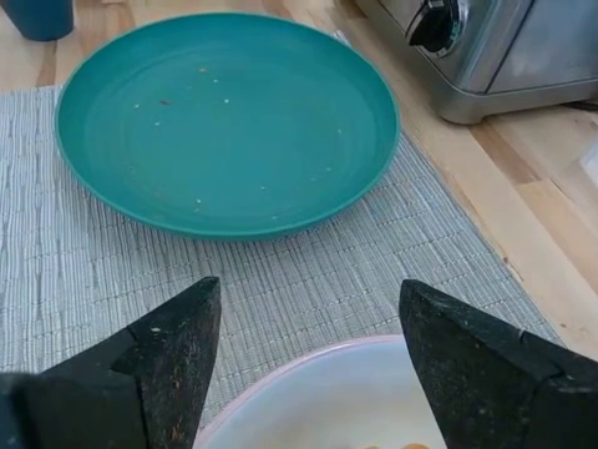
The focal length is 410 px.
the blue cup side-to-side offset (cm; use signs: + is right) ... -25
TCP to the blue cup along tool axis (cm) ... 35
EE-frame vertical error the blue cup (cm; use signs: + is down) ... -11
